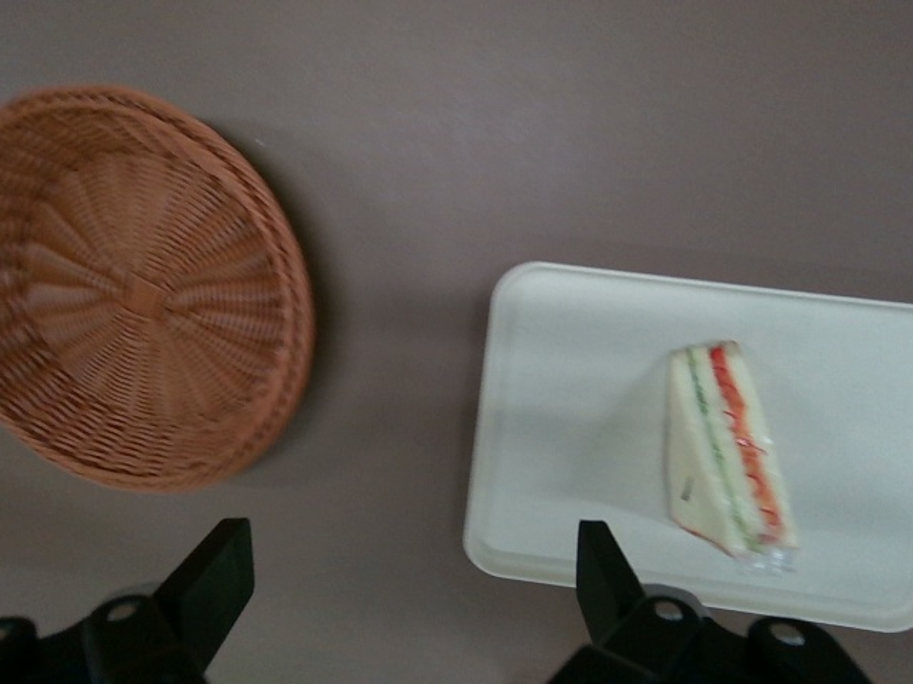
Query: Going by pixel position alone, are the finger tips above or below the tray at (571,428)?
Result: below
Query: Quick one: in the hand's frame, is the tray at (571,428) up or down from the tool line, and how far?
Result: down: 5.5 centimetres
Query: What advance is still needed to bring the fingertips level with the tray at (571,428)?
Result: 26.7 centimetres
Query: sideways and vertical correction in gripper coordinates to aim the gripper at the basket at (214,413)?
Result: left: 18.5 centimetres, down: 4.7 centimetres
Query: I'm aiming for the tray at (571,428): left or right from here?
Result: right
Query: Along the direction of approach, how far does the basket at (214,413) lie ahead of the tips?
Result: 28.0 centimetres
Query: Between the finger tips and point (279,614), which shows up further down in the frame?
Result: point (279,614)
